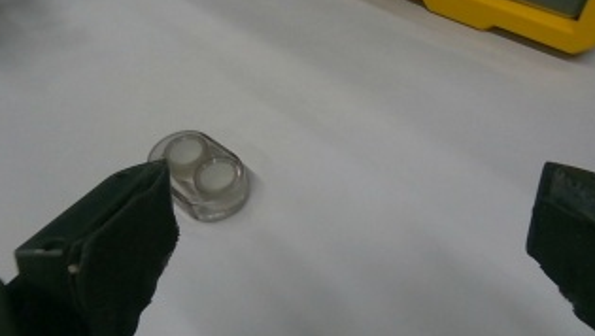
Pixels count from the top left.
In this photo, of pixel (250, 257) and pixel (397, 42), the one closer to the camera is pixel (250, 257).
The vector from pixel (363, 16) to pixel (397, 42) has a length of 1.9 in.
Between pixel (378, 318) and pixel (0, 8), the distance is 18.3 in.
